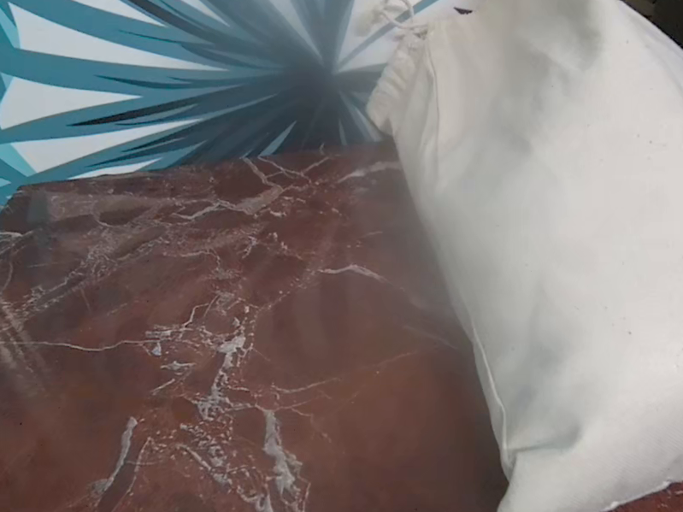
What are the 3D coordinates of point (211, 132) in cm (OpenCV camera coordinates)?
(-9.8, -8.5, 44.1)

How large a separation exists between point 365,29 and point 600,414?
1.014ft

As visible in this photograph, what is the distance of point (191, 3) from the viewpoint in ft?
1.289

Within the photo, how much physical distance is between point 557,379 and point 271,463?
121mm

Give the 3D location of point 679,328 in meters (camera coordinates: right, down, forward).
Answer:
(0.106, 0.022, 0.181)

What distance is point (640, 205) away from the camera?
20.7cm

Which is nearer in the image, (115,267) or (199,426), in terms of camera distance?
(199,426)

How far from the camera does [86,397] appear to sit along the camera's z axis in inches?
10.87

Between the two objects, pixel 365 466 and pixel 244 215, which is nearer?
pixel 365 466

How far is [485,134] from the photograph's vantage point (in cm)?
27.1

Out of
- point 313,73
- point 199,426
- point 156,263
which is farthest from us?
point 313,73

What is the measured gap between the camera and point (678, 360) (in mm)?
176

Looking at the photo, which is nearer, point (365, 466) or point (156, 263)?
point (365, 466)

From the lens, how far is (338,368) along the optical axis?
0.273 meters

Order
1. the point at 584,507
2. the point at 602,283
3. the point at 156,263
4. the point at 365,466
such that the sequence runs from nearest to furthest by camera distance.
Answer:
the point at 584,507
the point at 602,283
the point at 365,466
the point at 156,263

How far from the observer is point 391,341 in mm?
283

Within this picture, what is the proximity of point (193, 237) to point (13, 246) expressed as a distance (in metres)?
0.128

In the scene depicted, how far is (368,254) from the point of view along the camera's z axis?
0.341 m

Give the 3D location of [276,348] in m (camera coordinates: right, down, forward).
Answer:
(-0.033, 0.045, 0.289)

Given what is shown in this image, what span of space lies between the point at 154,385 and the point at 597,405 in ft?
0.656

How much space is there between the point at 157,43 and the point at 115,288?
166 mm

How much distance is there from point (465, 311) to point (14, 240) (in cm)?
32.1

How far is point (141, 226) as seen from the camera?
15.46 inches
